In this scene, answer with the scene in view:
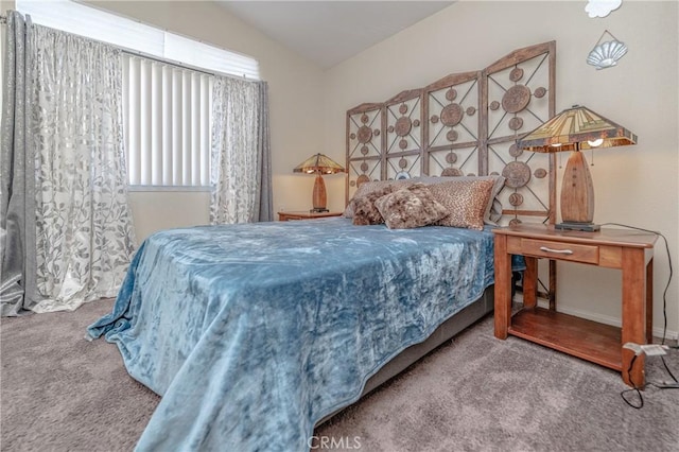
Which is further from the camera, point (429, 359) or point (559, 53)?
point (559, 53)

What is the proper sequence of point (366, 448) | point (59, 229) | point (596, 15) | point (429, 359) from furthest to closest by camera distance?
1. point (59, 229)
2. point (596, 15)
3. point (429, 359)
4. point (366, 448)

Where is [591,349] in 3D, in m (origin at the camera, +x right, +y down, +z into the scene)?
(1.29, 0.64, 1.56)

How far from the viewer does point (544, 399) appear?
4.15 ft

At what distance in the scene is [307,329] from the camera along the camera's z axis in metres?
0.95

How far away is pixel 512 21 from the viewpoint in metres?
2.37

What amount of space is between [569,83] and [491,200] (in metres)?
0.93

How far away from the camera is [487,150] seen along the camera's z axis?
2512 mm

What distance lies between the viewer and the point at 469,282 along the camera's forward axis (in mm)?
1732

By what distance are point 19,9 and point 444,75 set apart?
3397 millimetres

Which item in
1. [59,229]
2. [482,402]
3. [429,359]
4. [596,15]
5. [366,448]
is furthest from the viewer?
[59,229]

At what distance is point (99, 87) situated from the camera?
255cm

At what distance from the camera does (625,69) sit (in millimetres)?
1869

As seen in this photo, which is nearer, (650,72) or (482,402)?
(482,402)

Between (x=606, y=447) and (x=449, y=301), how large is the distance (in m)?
0.74

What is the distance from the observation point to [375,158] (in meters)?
3.42

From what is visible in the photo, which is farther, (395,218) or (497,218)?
(497,218)

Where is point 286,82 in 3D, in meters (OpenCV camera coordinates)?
(-0.66, -1.80, 3.81)

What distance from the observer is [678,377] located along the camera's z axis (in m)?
1.41

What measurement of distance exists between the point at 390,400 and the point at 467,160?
2117 millimetres

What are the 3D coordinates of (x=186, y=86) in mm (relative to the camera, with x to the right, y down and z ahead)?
(-1546, -1407, 3061)

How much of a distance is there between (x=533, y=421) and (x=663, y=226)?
1537mm

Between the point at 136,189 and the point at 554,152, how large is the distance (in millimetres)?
3441
